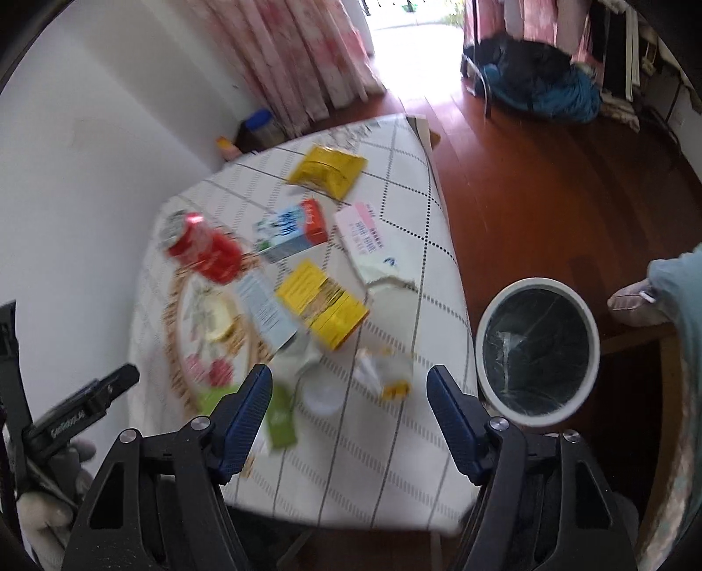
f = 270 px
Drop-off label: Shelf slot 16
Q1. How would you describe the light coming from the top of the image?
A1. The light at the top of the image is very bright and appears overexposed.

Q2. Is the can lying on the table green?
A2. No, the can is red.

Q3. I'd like the distance from the camera to the point at column 327, row 169. Use cm. Use a full sentence.
A3. The range from the camera to the point at column 327, row 169 is 30.5 cm.

Q4. Say how far the yellow box at column 322, row 303 is from the white bin at column 537, row 351. Use cm. Use a full sentence.
A4. The distance separating the yellow box at column 322, row 303 and the white bin at column 537, row 351 is roughly 51.3 cm.

Q5. Where along the depth axis is the yellow box at column 322, row 303, counting from the camera in cm? Use a full sentence.
A5. The distance from the camera to the yellow box at column 322, row 303 is 28.2 cm.

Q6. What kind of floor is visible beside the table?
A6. A glossy reddish-brown floor.

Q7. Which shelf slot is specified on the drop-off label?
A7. Shelf slot 16.

